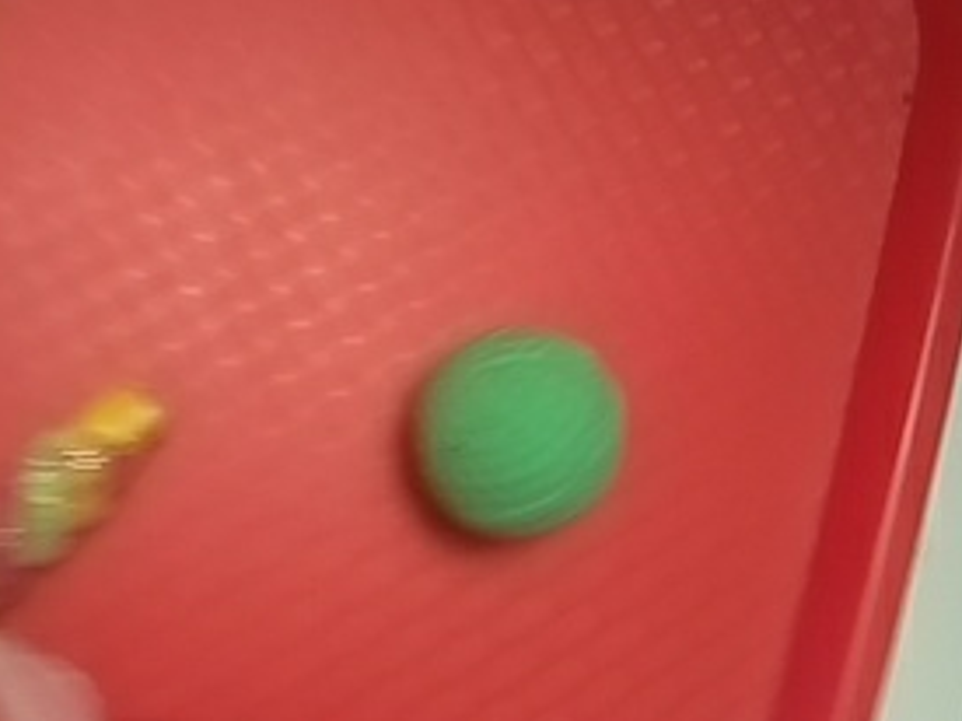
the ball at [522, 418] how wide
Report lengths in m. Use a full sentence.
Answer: The estimated width of the ball at [522, 418] is 0.041 m.
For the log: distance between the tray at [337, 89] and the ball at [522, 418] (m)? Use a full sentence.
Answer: The actual distance between the tray at [337, 89] and the ball at [522, 418] is close to 0.083 m.
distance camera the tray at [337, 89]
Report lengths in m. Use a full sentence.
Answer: Measured from the camera, the tray at [337, 89] is 0.245 m away.
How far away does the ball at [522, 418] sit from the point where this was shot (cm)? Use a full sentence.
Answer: The range from the camera to the ball at [522, 418] is 22.2 cm.
